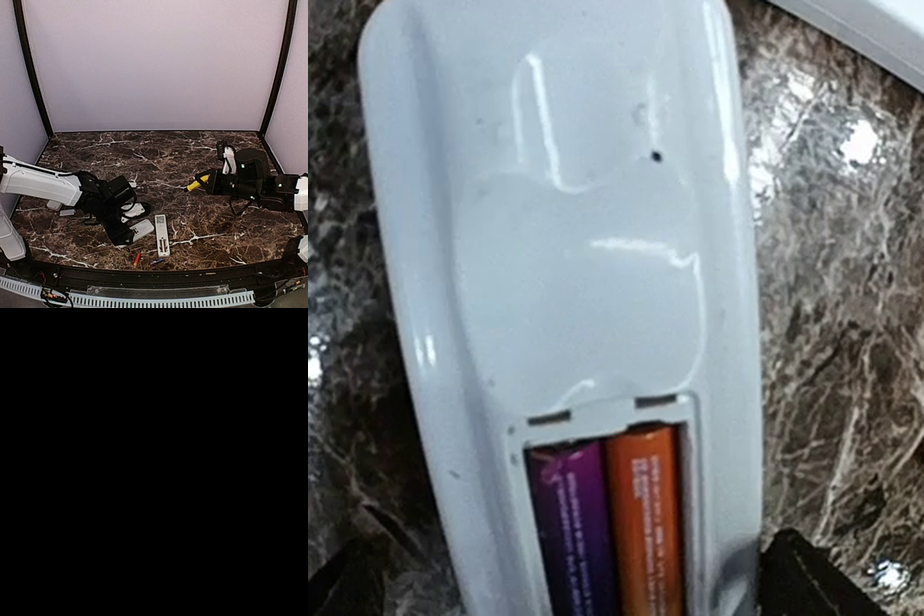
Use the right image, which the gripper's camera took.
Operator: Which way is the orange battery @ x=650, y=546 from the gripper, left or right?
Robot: Right
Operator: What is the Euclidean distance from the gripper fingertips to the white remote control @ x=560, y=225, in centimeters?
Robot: 6.1 centimetres
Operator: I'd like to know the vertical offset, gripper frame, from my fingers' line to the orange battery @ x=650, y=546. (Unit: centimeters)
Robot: Up 1.8 centimetres
